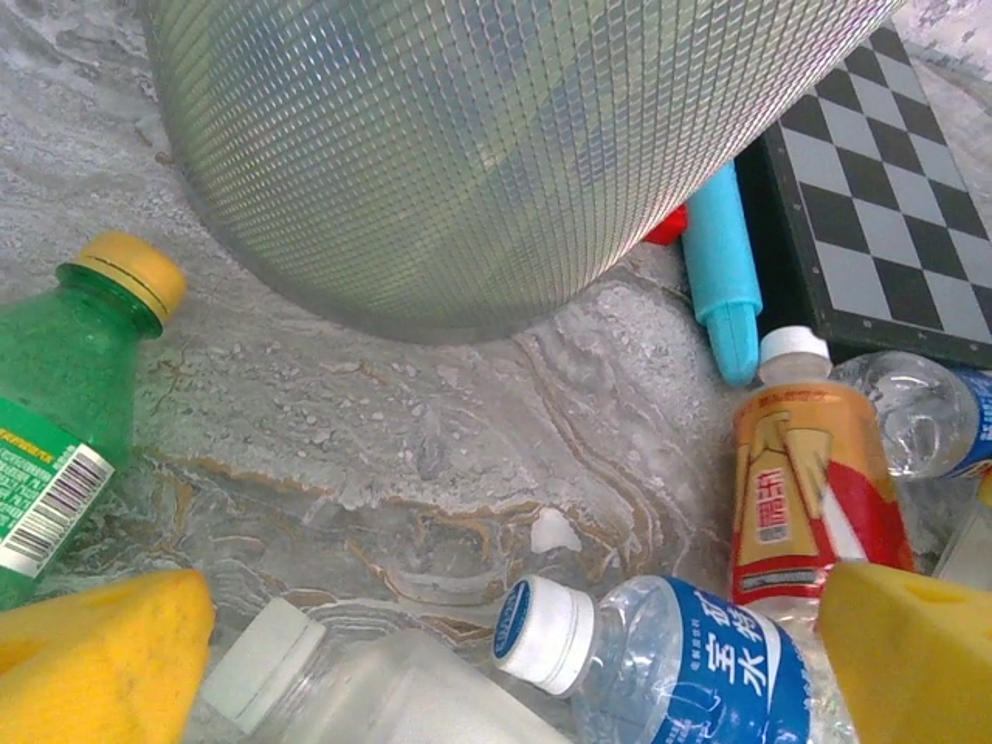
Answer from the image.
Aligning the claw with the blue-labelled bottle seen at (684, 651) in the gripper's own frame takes 5.0 centimetres to the right and 7.5 centimetres down.
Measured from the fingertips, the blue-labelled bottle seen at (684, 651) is 10.5 centimetres away.
